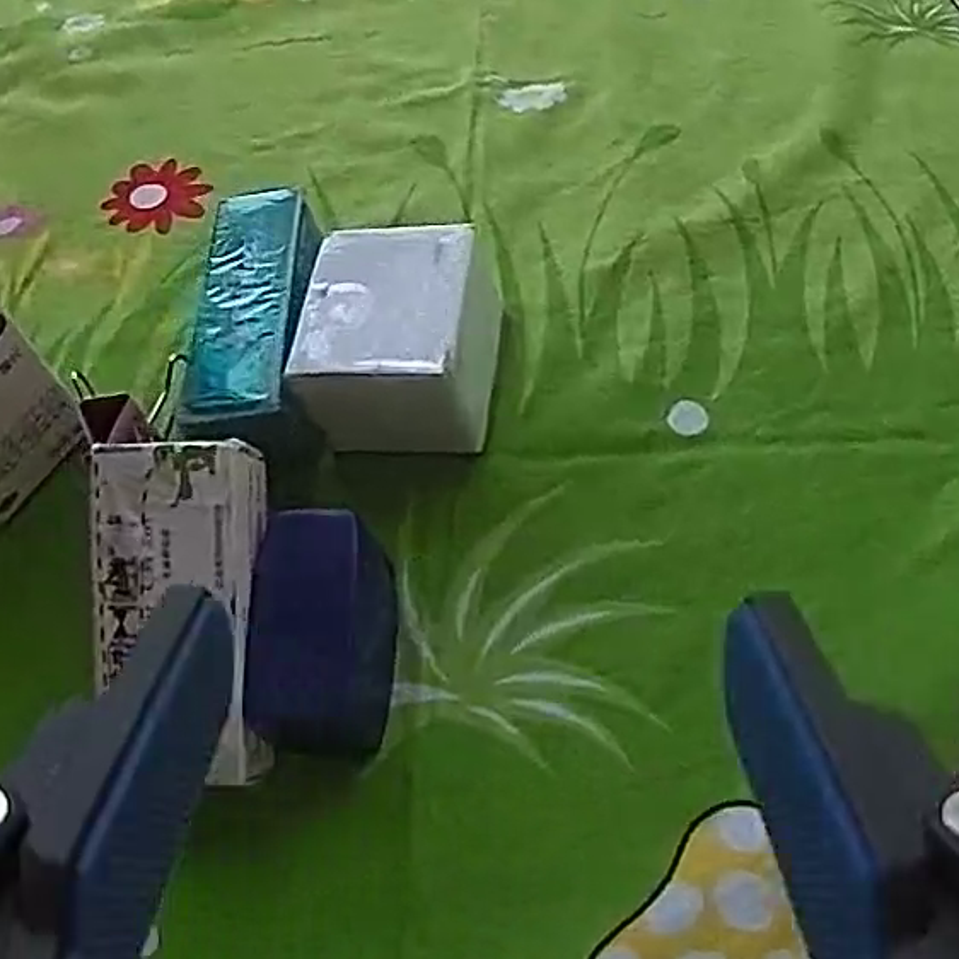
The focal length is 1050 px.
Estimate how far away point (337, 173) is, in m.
0.323
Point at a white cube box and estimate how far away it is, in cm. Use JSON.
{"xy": [393, 359], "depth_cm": 23.4}
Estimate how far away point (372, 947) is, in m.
0.192
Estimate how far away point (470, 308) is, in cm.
24.6
